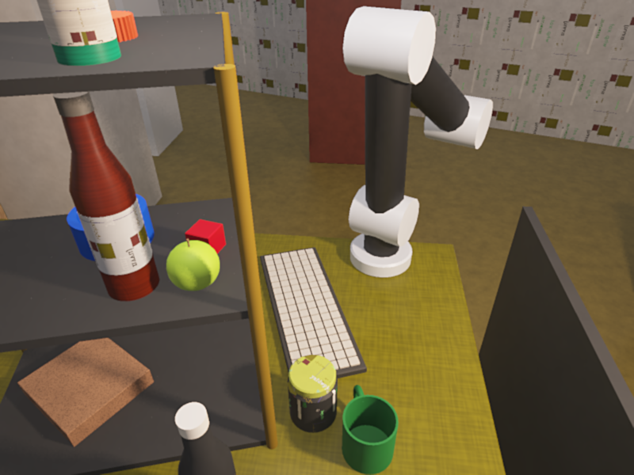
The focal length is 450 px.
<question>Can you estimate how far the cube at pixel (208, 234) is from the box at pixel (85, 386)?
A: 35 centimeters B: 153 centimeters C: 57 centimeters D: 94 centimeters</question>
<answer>A</answer>
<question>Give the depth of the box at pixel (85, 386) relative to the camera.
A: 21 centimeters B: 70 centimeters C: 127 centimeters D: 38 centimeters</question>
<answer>B</answer>
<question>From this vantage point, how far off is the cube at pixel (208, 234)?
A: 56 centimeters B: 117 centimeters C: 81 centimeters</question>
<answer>A</answer>
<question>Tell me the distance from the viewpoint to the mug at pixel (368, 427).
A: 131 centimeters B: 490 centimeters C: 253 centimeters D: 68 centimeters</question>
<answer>D</answer>
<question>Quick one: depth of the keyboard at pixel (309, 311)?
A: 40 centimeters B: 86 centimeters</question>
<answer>B</answer>
